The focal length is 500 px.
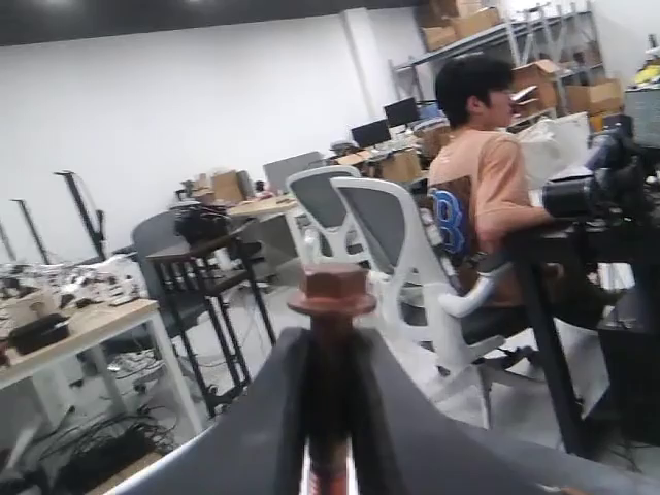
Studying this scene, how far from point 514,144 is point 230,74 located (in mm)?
4698

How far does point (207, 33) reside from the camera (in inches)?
219.33

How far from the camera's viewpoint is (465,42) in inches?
273.22

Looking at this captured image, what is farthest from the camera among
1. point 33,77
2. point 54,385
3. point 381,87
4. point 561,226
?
point 381,87

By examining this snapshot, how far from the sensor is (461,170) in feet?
5.371

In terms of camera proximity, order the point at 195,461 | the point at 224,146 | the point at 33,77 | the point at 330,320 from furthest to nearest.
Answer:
the point at 224,146 > the point at 33,77 > the point at 330,320 > the point at 195,461

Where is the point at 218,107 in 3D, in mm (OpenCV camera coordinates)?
(-1221, -1277, 5551)

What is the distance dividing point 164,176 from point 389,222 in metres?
3.923

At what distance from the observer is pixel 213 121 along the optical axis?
549.9cm

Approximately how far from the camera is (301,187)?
9.739ft

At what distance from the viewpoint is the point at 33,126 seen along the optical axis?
4414mm

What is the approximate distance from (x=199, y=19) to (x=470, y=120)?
4662 millimetres

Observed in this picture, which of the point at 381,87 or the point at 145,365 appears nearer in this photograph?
the point at 145,365

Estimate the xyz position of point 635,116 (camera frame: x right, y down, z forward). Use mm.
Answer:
(816, -290, 1366)

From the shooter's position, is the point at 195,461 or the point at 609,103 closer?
the point at 195,461

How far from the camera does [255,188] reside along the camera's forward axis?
5.319m

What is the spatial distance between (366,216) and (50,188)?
144.21 inches

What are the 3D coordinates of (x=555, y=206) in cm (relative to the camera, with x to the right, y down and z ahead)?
(43.8, -3.5, 99.3)

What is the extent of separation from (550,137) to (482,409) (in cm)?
399.6

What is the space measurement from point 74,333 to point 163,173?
3.557 m

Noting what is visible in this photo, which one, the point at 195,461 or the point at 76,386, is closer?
the point at 195,461

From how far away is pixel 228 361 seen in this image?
2357 millimetres

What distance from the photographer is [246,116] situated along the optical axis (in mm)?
5757
